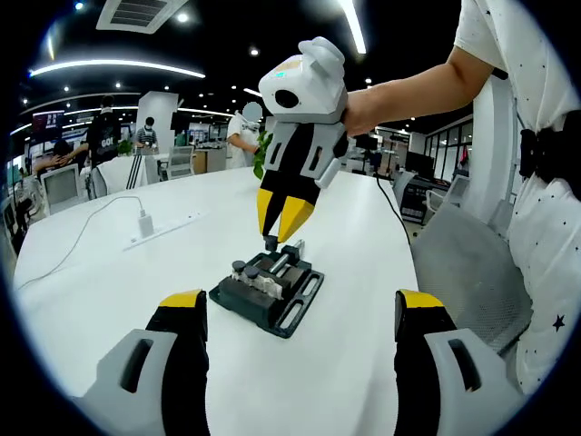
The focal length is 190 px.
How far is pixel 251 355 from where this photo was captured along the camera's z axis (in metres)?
0.170

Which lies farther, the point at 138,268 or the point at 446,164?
the point at 446,164

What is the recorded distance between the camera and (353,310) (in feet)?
0.840

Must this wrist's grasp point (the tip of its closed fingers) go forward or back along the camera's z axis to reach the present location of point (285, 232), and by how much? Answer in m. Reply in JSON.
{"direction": "forward", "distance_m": 0.068}

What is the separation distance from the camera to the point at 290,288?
257 millimetres

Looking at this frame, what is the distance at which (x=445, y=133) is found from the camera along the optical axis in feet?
13.806

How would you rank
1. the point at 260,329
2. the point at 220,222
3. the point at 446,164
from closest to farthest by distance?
the point at 260,329, the point at 220,222, the point at 446,164

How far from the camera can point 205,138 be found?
18.231 feet

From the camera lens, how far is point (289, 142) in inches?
7.75

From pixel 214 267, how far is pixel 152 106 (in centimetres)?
616.4

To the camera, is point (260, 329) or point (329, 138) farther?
point (260, 329)

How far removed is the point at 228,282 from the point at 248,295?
36mm

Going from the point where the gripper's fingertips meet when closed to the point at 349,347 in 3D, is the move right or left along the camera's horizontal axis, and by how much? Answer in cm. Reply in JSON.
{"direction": "right", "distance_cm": 6.2}

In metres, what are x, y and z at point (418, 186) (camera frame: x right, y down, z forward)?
(1.848, -0.389, 2.522)

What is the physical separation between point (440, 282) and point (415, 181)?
278.9cm

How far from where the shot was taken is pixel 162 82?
333.8 centimetres

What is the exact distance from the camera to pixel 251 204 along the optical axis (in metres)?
0.673

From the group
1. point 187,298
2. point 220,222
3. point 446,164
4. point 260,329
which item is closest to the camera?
point 187,298

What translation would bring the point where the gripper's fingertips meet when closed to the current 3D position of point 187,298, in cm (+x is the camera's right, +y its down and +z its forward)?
(-6.5, -1.0, -2.9)

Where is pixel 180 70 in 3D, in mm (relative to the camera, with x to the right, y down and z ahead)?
(-2548, -3064, 2702)

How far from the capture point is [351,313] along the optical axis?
0.249 metres

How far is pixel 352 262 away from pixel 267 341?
25.1 cm

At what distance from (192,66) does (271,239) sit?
196.36 inches

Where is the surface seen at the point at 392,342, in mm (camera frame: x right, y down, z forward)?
(128, 177, 191)

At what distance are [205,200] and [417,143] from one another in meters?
6.913

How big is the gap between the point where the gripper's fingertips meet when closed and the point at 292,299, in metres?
0.165

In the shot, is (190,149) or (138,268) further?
(190,149)
